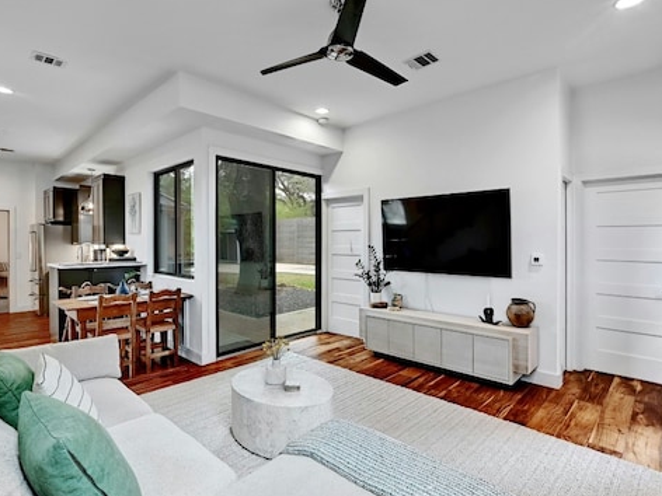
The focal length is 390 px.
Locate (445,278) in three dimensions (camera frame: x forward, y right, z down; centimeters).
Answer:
(439, 127, 33)

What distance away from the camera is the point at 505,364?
3505 millimetres

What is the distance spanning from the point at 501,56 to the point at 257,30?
2.05 meters

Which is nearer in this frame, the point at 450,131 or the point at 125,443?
the point at 125,443

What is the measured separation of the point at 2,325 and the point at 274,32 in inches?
258

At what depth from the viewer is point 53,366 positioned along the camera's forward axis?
1749 millimetres

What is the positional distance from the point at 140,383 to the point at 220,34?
3144mm

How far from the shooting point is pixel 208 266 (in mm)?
4337

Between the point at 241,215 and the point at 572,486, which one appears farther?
the point at 241,215

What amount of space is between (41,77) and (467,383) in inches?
196

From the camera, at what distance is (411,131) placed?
4663 millimetres

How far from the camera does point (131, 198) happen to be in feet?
18.9

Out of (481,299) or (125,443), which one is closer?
(125,443)

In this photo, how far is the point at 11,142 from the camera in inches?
236

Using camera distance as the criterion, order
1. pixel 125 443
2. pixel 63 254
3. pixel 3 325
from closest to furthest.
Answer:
pixel 125 443 → pixel 3 325 → pixel 63 254

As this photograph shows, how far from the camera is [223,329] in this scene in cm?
458

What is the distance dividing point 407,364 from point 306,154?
3013mm

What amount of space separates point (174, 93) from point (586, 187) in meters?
4.14

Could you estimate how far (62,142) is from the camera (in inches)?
236

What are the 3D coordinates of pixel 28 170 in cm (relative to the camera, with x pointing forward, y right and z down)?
(755, -580, -150)

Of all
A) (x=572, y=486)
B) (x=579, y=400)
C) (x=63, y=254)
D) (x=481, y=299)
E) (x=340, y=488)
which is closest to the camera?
(x=340, y=488)

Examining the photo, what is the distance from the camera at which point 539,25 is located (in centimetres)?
289

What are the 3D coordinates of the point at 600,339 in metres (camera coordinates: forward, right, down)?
(3.96, 2.69, 0.91)
